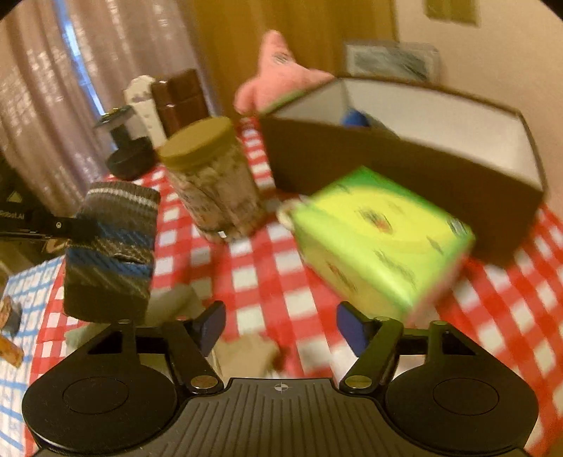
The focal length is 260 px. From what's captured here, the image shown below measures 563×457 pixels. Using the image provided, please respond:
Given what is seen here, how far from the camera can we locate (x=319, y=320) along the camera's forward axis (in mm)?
241

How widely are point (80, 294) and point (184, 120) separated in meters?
0.402

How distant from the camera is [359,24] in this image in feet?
1.562

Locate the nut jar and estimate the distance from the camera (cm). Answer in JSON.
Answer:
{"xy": [215, 183], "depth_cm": 27.5}

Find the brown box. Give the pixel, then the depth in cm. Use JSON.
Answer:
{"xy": [422, 155], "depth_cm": 20.6}

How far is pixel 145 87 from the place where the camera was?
79.9cm

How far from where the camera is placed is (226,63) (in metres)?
0.520

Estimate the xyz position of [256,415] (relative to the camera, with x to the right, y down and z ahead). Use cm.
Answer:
(-0.5, 3.6, 4.7)

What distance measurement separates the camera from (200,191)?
277mm

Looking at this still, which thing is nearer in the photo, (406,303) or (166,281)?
(406,303)

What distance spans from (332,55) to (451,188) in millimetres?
545

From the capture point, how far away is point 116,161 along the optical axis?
0.496 m

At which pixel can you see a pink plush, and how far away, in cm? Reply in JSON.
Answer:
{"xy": [282, 81], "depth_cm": 45.2}

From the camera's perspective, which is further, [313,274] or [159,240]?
[159,240]

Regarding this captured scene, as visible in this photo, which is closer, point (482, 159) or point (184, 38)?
point (482, 159)

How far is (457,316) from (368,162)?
0.182 meters

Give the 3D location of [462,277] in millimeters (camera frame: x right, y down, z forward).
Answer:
(193, 37, 231)

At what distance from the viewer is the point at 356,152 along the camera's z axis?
0.255 m

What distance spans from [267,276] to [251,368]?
0.371ft

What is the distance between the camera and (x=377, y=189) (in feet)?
0.730

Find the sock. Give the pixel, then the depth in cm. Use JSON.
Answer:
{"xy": [113, 246], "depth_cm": 21.9}

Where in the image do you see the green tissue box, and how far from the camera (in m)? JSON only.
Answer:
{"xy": [380, 243], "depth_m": 0.182}
